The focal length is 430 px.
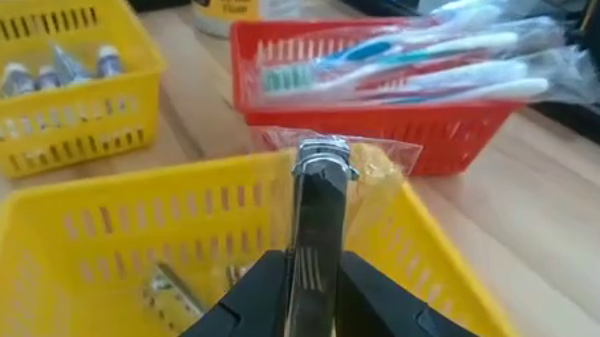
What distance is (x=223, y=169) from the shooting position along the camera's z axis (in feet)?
0.58

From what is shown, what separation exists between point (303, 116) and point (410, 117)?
0.184 feet

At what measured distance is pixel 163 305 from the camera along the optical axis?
177 millimetres

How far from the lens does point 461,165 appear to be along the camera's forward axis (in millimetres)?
264

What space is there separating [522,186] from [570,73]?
0.08m

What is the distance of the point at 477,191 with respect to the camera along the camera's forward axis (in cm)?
26.0

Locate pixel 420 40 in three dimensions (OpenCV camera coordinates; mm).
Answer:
(73, -78, 273)

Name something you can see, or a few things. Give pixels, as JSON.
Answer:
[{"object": "clear wrapper", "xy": [319, 198]}]

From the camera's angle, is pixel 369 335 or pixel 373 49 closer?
pixel 369 335

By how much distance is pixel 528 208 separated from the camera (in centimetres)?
25.1

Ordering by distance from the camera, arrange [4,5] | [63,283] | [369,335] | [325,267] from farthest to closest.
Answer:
[4,5] > [63,283] > [325,267] > [369,335]

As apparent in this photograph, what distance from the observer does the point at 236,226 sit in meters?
0.20

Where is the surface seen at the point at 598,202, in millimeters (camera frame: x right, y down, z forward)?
(173, 20, 259)

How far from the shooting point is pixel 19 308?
0.13 meters

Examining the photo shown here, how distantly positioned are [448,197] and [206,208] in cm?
14.4

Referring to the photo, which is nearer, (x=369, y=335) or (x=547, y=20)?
(x=369, y=335)

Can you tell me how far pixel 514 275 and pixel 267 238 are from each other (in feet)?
0.40

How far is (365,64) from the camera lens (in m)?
0.27
